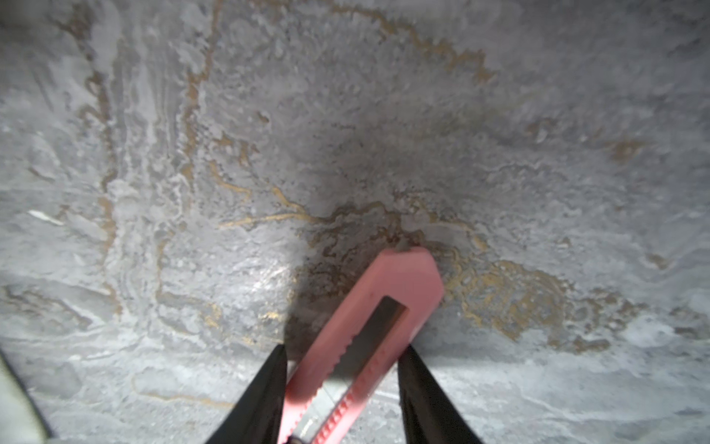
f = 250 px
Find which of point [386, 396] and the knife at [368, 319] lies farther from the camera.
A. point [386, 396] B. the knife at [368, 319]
A
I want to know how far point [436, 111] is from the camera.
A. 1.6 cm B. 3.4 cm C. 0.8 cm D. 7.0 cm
D
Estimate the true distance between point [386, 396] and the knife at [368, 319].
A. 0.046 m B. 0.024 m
A
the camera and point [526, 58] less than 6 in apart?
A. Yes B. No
A
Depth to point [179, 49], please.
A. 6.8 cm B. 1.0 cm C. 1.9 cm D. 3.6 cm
A
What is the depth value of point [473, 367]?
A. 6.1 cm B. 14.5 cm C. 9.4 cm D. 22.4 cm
C
